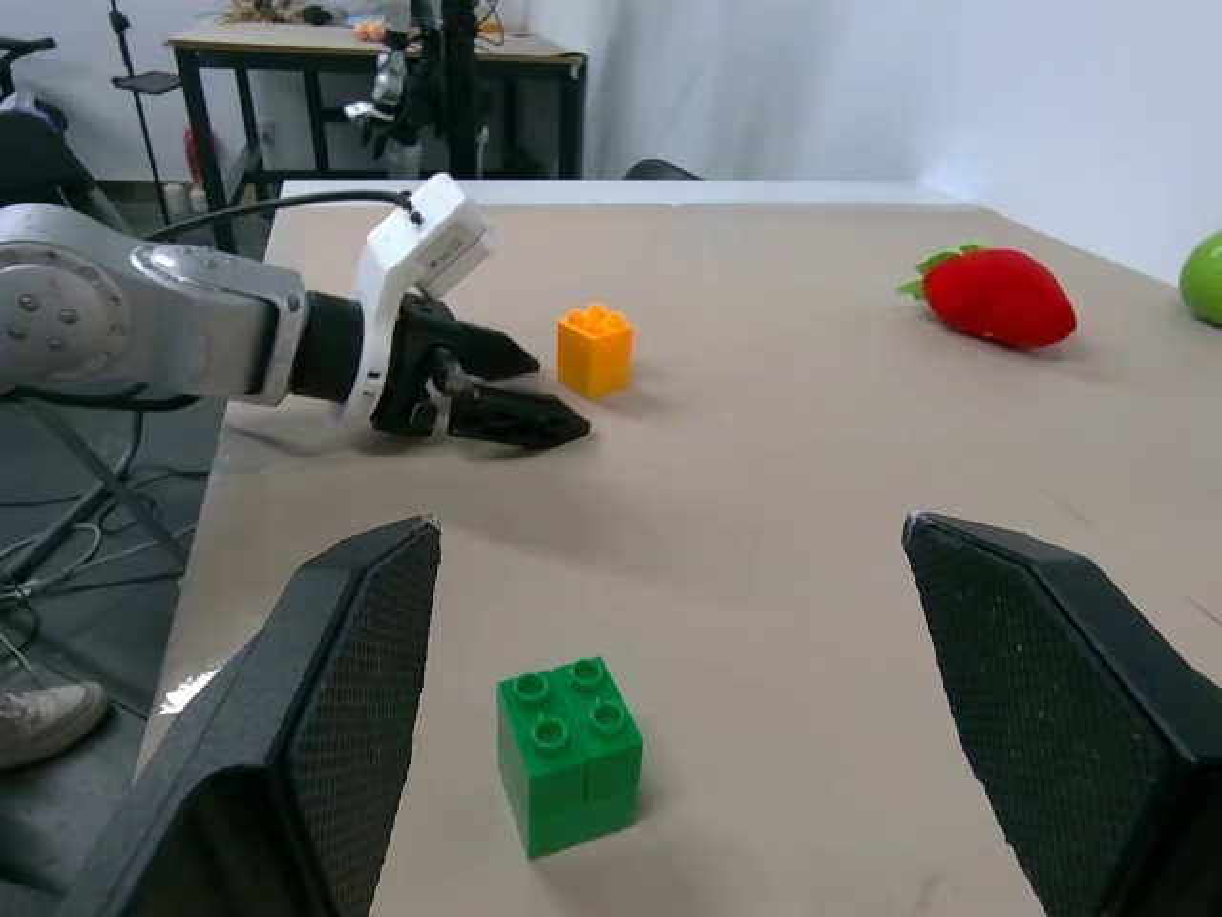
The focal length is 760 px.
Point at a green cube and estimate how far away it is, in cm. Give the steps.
Position in the image: (569, 749)
Edges: (546, 671), (596, 839)
Size in the image = √((596 - 546)² + (839 - 671)²) = 175 px
True size ≈ 4.6 cm
Distance from the camera = focal length × true size / size in the image = 760 × 4.6 / 175 = 20.0 cm
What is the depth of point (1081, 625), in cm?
6.9
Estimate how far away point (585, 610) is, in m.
0.27
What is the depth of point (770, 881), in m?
0.19
